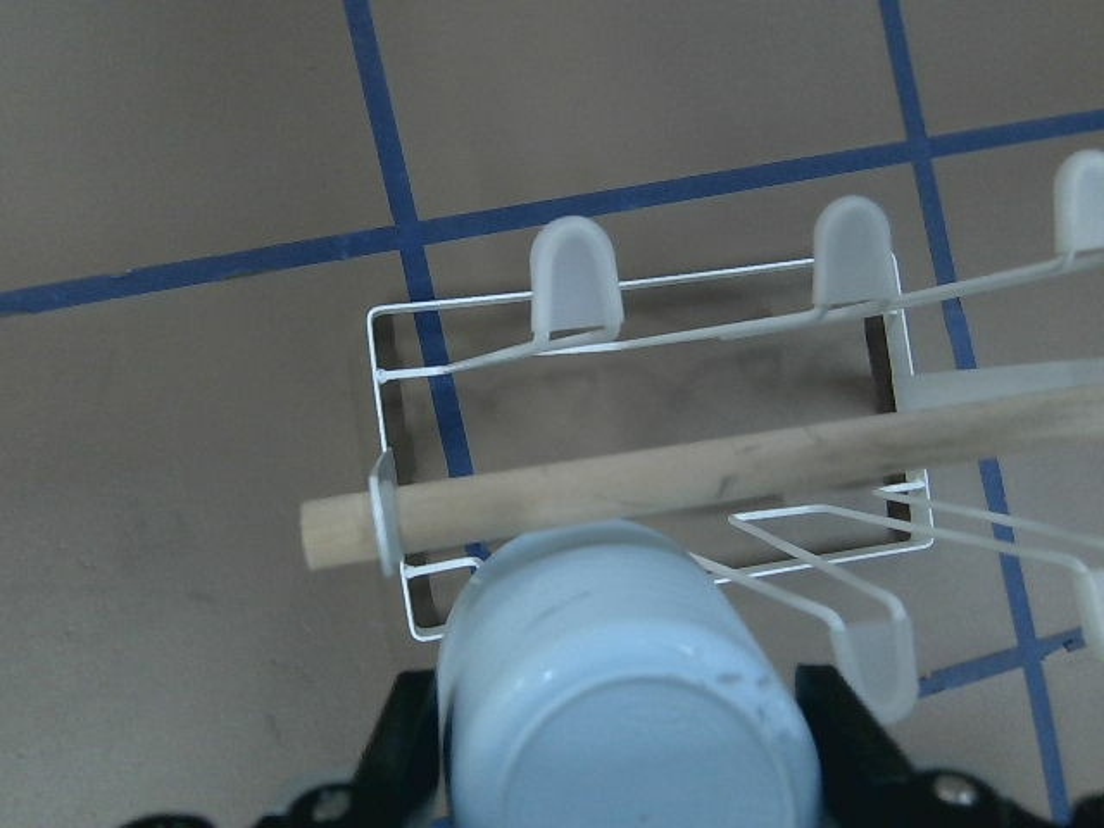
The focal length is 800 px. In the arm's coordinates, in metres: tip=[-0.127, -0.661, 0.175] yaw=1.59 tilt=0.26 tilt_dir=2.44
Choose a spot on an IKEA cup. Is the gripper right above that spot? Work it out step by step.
IKEA cup: at (621, 692)
Going straight down, the gripper lands at: (614, 702)
Gap right in the picture ≈ -0.006 m
Gap up in the picture ≈ 0.010 m
Picture right, in the arm's axes = (cos(yaw), sin(yaw)) = (cos(1.59), sin(1.59)) = (-0.019, 1.000)
Picture up, in the arm's axes = (-sin(yaw), cos(yaw)) = (-1.000, -0.019)
Move = gap right × picture right + gap up × picture up = -0.006 × (-0.019, 1.000) + 0.010 × (-1.000, -0.019) = (-0.010, -0.006) m
Target = tip + move = (-0.127, -0.661) + (-0.010, -0.006) = (-0.137, -0.667) m
Length of the move = √((-0.010)² + (-0.006)²) = 0.012 m
Lined up (within 0.02 m)? 0.012 < 0.02, so yes
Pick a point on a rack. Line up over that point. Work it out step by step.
Rack: at (604, 285)
Going straight down, the gripper lands at: (614, 702)
Gap right in the picture ≈ 0.003 m
Gap up in the picture ≈ 0.087 m
Picture right, in the arm's axes = (cos(yaw), sin(yaw)) = (cos(1.59), sin(1.59)) = (-0.019, 1.000)
Picture up, in the arm's axes = (-sin(yaw), cos(yaw)) = (-1.000, -0.019)
Move = gap right × picture right + gap up × picture up = 0.003 × (-0.019, 1.000) + 0.087 × (-1.000, -0.019) = (-0.087, 0.001) m
Target = tip + move = (-0.127, -0.661) + (-0.087, 0.001) = (-0.214, -0.660) m
Length of the move = √((-0.087)² + 0.001²) = 0.087 m
Lined up before the move (within 0.02 m)? 0.087 ≥ 0.02, so no
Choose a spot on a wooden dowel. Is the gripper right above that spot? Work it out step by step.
Wooden dowel: at (690, 475)
Going straight down, the gripper lands at: (614, 702)
Gap right in the picture ≈ 0.017 m
Gap up in the picture ≈ 0.045 m
Picture right, in the arm's axes = (cos(yaw), sin(yaw)) = (cos(1.59), sin(1.59)) = (-0.019, 1.000)
Picture up, in the arm's axes = (-sin(yaw), cos(yaw)) = (-1.000, -0.019)
Move = gap right × picture right + gap up × picture up = 0.017 × (-0.019, 1.000) + 0.045 × (-1.000, -0.019) = (-0.045, 0.016) m
Target = tip + move = (-0.127, -0.661) + (-0.045, 0.016) = (-0.172, -0.645) m
Length of the move = √((-0.045)² + 0.016²) = 0.048 m
Lined up (within 0.02 m)? 0.048 ≥ 0.02, so no
